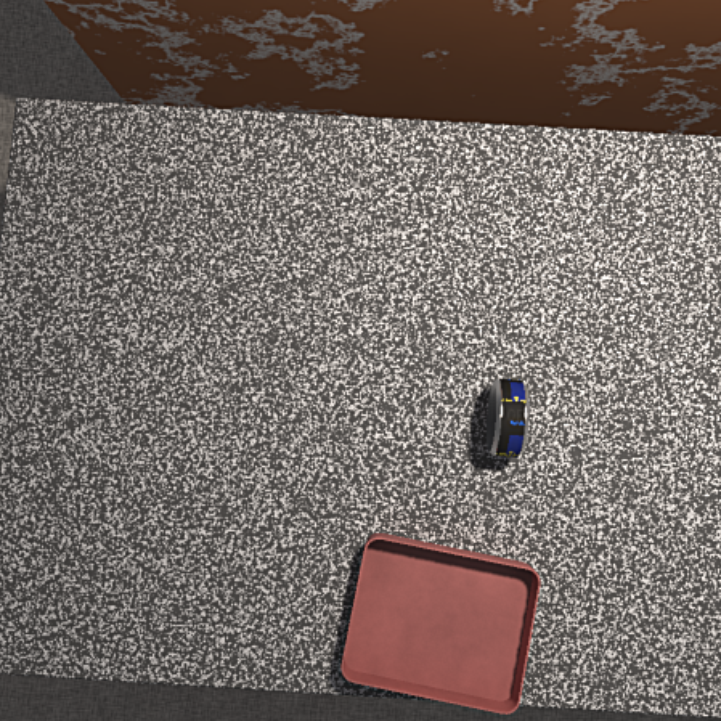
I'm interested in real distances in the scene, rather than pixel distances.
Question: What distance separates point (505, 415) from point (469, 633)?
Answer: 25.8 cm

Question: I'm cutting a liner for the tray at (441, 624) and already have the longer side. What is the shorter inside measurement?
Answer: 15.1 cm

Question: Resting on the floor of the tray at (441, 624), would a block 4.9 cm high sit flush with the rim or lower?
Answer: no

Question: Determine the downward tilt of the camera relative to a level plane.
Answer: 85 degrees

